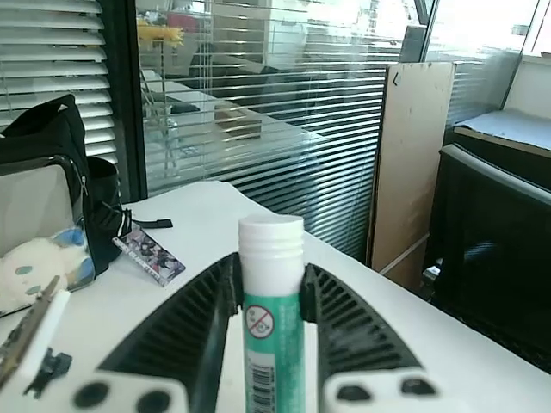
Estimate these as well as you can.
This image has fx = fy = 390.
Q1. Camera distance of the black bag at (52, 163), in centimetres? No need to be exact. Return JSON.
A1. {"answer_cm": 44}

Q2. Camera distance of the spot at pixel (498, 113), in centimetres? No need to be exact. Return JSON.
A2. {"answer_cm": 177}

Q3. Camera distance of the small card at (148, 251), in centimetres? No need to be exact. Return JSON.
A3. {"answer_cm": 57}

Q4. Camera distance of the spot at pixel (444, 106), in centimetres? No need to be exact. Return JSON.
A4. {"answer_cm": 134}

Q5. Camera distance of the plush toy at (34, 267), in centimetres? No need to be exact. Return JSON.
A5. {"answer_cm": 45}

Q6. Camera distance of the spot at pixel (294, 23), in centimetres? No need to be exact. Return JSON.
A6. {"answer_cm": 86}

